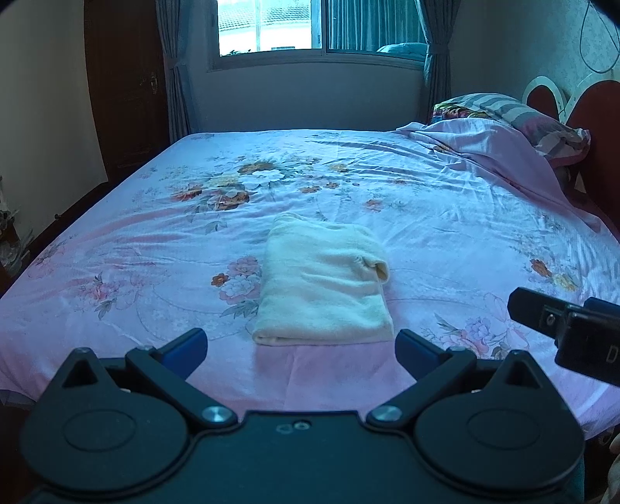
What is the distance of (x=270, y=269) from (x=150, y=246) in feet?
1.066

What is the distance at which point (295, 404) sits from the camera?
306 mm

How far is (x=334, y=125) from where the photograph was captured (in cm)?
196.4

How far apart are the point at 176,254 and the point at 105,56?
2.565 m

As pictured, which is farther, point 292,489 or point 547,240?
point 547,240

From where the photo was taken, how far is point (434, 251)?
527mm

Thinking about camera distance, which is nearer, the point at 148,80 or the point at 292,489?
the point at 292,489

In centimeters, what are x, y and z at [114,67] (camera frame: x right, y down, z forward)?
(-164.1, -170.2, 166.9)

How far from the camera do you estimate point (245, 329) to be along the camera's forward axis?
1.287 ft

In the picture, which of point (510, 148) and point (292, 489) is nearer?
point (292, 489)

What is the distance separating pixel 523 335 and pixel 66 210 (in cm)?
302.1

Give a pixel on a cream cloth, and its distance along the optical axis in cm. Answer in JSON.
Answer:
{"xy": [323, 280], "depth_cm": 42.6}

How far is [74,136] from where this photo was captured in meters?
1.828

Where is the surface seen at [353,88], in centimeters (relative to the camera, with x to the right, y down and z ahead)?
(37.4, -127.9, 181.4)

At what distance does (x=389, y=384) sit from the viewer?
31.8cm

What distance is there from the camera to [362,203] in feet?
2.257

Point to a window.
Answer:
(318, 23)

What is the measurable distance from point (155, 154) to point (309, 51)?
4.956 ft

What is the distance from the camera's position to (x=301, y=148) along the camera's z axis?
1.097 metres

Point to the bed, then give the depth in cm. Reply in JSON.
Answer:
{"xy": [426, 216], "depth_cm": 63.3}

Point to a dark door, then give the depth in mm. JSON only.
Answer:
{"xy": [124, 85], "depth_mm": 1784}
